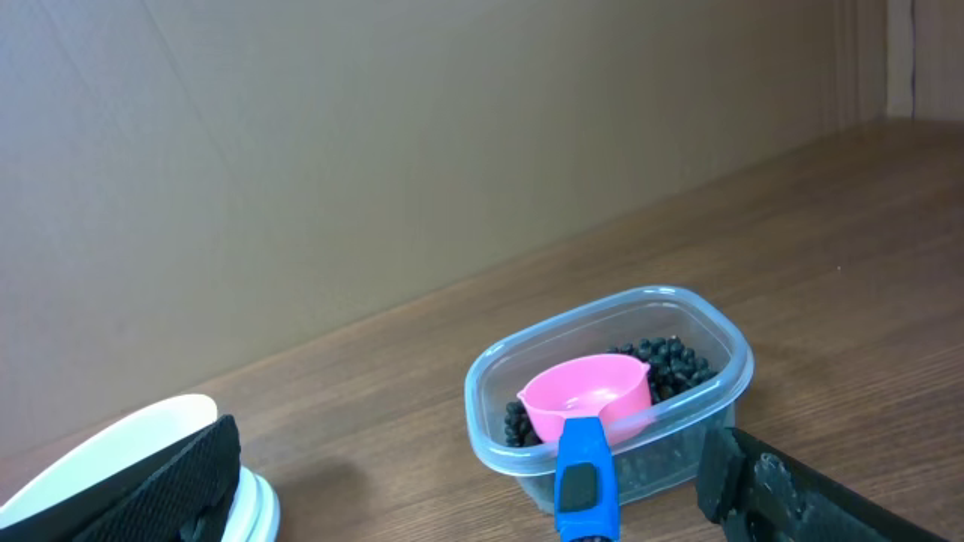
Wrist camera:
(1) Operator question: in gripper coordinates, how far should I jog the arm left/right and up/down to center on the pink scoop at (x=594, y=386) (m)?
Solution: To center the pink scoop at (x=594, y=386) on the tool axis, the gripper moves 0.069 m to the right and 0.113 m down.
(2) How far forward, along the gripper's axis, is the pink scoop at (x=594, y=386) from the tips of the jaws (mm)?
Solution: The forward offset of the pink scoop at (x=594, y=386) from the gripper's fingertips along the gripper's pointing direction is 166 mm.
